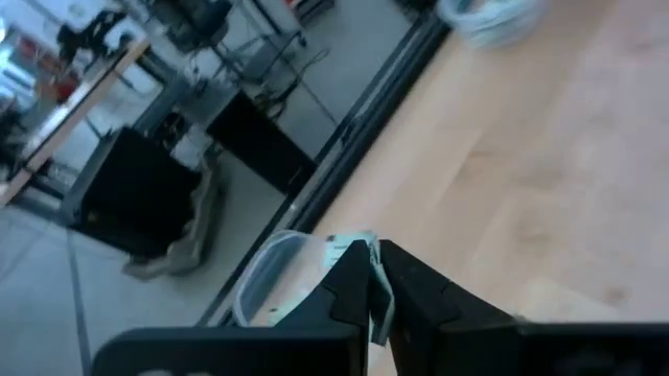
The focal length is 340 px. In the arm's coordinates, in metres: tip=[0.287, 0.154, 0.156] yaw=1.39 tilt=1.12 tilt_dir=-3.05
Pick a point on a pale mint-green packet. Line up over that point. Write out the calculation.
Pale mint-green packet: pixel (378, 303)
Spot straight below the gripper: (479, 363)
Offset right in the picture ≈ 0.006 m (as if seen from straight overhead; perspective puts the point's pixel left of the landing spot)
Offset up in the picture ≈ -0.021 m (as if seen from straight overhead; perspective puts the point's pixel above the landing spot)
Picture right, in the arm's axes = (cos(yaw), sin(yaw)) = (cos(1.39), sin(1.39)) = (0.180, 0.984)
Picture up, in the arm's axes = (-sin(yaw), cos(yaw)) = (-0.984, 0.180)
Move = offset right × picture right + offset up × picture up = 0.006 × (0.180, 0.984) + (-0.021) × (-0.984, 0.180) = (0.022, 0.002) m
New position = tip + move = (0.287, 0.154) + (0.022, 0.002) = (0.309, 0.156) m
Length of the move = √(0.022² + 0.002²) = 0.022 m
Lined up to begin with (within 0.02 m)? 0.022 ≥ 0.02, so no
